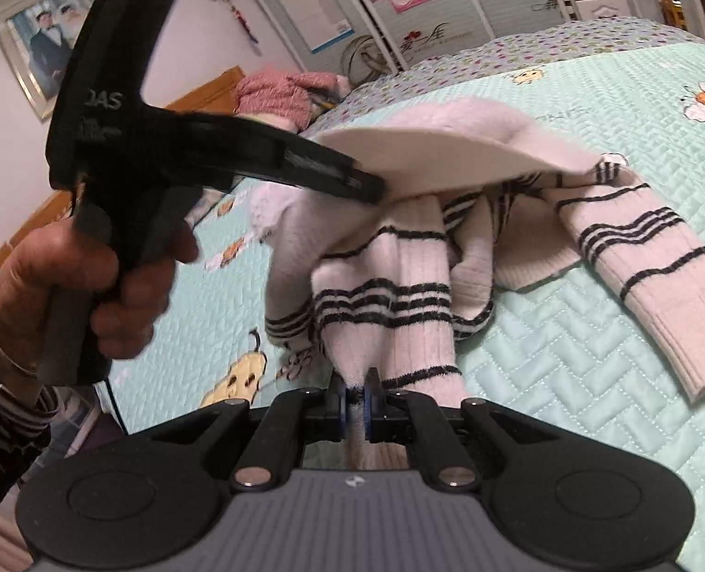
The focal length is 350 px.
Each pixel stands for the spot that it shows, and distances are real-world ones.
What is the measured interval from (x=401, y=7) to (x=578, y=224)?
2.430 m

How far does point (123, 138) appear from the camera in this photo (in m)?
0.096

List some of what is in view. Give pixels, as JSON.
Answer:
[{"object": "cream sweater", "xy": [402, 279]}]

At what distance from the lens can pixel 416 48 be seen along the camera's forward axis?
197.1cm

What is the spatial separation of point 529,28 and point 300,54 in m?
1.741

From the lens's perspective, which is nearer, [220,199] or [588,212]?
[588,212]

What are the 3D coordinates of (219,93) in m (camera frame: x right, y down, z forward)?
(-0.768, -1.113, 1.672)

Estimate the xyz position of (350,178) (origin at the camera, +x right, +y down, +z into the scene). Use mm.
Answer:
(-1, -49, 153)

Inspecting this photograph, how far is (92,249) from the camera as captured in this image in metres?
0.106

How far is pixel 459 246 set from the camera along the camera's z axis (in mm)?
215

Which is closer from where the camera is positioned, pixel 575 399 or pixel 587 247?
pixel 575 399

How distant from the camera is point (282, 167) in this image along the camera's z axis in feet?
0.418

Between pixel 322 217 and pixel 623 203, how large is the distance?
22.4cm

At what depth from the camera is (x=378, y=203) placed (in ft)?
0.576

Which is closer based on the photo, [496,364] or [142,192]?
[142,192]

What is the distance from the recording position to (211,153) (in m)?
0.113

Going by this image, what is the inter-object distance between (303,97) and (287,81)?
111 millimetres

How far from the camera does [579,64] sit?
0.512 m
